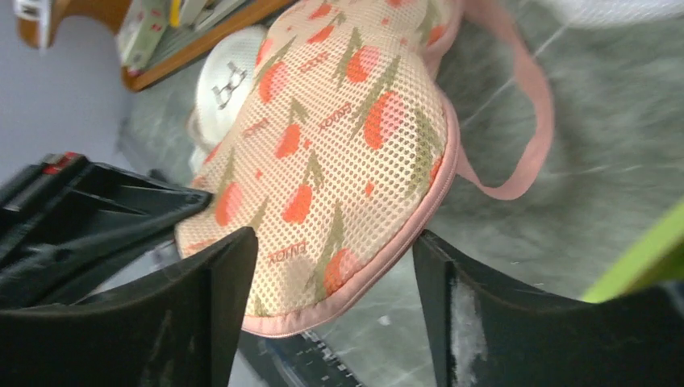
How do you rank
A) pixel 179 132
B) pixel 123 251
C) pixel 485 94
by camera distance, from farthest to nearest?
pixel 179 132 > pixel 485 94 > pixel 123 251

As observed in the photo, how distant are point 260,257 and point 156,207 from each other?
0.300 ft

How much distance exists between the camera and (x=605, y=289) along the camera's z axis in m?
0.148

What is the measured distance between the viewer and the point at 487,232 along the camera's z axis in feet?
0.845

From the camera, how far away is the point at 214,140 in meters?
0.437

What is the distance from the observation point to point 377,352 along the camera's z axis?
1.060ft

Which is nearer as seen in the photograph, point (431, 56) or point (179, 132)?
point (431, 56)

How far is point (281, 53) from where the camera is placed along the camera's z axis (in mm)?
235

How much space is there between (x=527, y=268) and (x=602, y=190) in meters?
0.069

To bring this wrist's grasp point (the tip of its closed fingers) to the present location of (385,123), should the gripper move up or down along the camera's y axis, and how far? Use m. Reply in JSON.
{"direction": "up", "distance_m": 0.050}

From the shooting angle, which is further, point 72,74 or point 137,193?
point 72,74

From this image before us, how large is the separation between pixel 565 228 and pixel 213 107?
39.8 centimetres

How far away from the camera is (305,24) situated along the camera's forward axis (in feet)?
0.794

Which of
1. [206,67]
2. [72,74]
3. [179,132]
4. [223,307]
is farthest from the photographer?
[72,74]

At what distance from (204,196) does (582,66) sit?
253mm

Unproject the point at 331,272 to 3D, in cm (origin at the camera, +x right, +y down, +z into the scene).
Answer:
(-0.7, 3.4, 14.7)

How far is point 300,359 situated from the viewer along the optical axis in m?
0.389

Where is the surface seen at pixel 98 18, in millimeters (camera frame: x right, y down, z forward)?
(-428, -297, 594)

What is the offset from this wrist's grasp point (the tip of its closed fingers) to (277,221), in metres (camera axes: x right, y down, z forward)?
(-0.030, -0.004, 0.030)

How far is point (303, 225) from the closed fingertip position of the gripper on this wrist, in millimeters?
24

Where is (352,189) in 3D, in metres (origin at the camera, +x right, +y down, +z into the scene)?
(0.002, -0.001, 0.157)

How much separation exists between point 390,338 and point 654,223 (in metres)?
0.212

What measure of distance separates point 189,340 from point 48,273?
157 mm

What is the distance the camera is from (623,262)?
0.144 meters

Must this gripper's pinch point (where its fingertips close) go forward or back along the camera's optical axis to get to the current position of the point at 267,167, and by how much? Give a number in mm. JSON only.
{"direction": "forward", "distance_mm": 50}

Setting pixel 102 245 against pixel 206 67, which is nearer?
pixel 102 245

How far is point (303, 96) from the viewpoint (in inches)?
7.93
